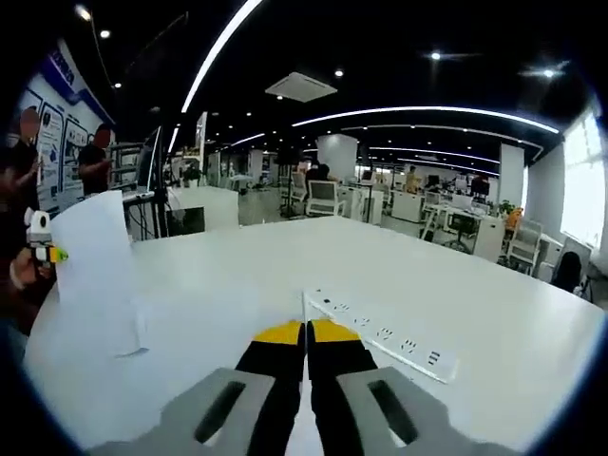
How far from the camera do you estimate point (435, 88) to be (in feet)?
8.094
